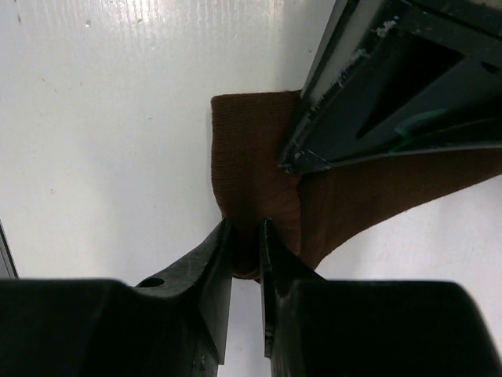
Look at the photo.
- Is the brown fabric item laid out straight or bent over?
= bent over
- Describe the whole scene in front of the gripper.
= A dark brown piece of fabric that looks like a sock lies on a plain white surface, with its lower part at the tips of two black gripper fingers. Another dark, angular device reaches in from the upper right and covers part of the fabric. A small dark edge is also visible at the far left.
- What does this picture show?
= It shows black gripper fingers at a dark brown, sock-like fabric item on a white surface, with another dark angular device reaching over it.
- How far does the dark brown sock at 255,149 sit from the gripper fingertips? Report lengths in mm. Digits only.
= 38
